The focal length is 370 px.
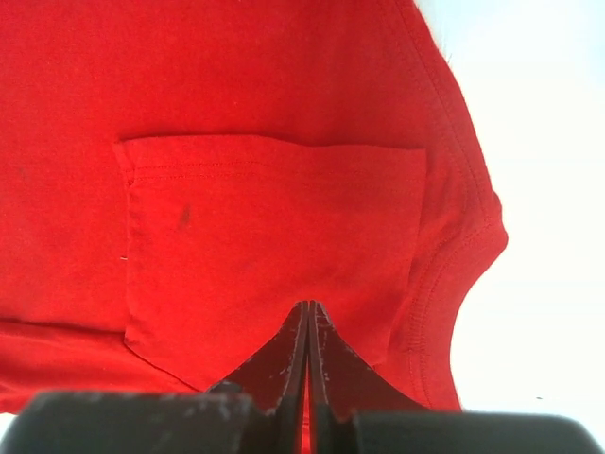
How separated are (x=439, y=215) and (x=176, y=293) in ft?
0.52

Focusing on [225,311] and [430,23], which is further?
[225,311]

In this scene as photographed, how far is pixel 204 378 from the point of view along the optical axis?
0.24 metres

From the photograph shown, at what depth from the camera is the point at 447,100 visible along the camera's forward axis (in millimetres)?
166

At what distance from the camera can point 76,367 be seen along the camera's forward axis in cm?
25.6

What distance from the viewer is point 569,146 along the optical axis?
0.549 ft

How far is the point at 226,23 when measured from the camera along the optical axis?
0.16 meters

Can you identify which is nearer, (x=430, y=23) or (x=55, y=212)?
(x=430, y=23)

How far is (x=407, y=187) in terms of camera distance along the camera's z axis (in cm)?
18.2

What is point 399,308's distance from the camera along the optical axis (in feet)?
0.69

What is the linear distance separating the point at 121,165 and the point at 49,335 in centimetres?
13.8

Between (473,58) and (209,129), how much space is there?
0.417 ft

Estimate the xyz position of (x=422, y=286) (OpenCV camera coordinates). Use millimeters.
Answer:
(66, 30, 204)

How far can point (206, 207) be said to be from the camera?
201mm

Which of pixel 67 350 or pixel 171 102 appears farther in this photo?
pixel 67 350

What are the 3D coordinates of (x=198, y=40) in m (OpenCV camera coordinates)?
(-0.048, -0.087, 0.167)

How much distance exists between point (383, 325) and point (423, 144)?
0.10 metres

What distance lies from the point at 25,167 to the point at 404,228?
0.718ft

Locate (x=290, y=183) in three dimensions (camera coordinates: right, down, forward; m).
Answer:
(-0.007, -0.025, 0.190)

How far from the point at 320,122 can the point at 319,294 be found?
9.5 cm

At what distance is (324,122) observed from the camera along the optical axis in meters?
0.18
